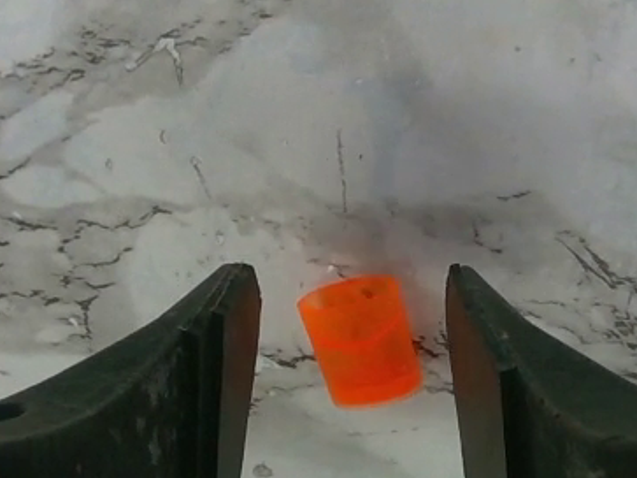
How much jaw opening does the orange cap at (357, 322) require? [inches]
Maybe 1.0 in.
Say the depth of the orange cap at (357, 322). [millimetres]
The orange cap at (357, 322) sits about 176 mm away.
